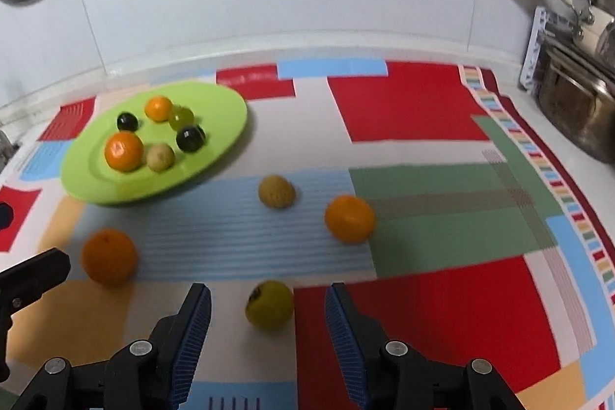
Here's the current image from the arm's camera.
Prompt: Relative to the yellow-green fruit located at [269, 304], is the green plate located at [90, 180] on the left or the right in the image?
Response: left

Prompt: In this gripper camera view, is the smaller orange located at [349, 218] narrow enough to fit between fingers that open to 3.2 inches? Reply YES or NO.
Response: YES

Prompt: Toward the yellow-green fruit located at [269, 304] in the image: is the smaller orange located at [349, 218] moved up or down?
Response: down

